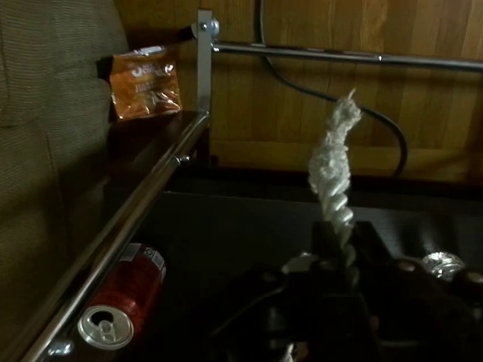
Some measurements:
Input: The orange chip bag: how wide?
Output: 13.0 centimetres wide.
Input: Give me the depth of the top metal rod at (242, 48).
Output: Looks like 77.6 centimetres.
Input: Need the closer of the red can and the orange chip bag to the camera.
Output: I'd say the red can.
